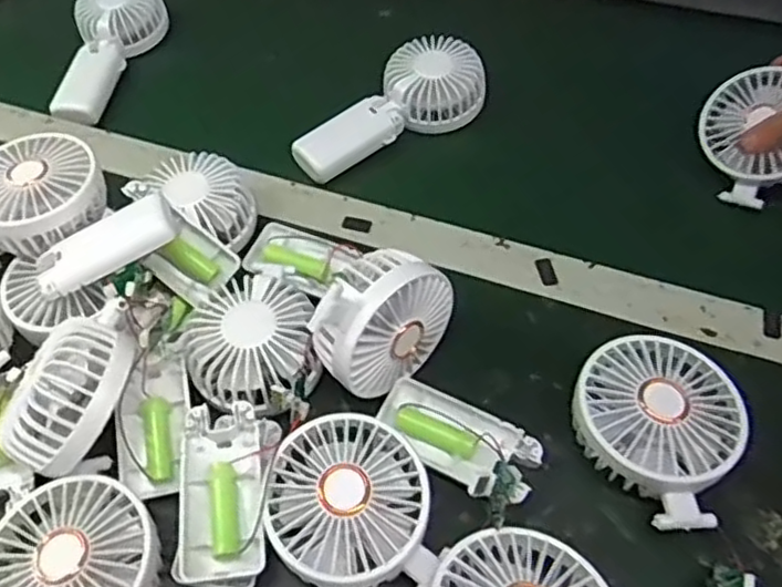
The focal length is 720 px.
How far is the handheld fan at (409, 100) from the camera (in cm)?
62.3
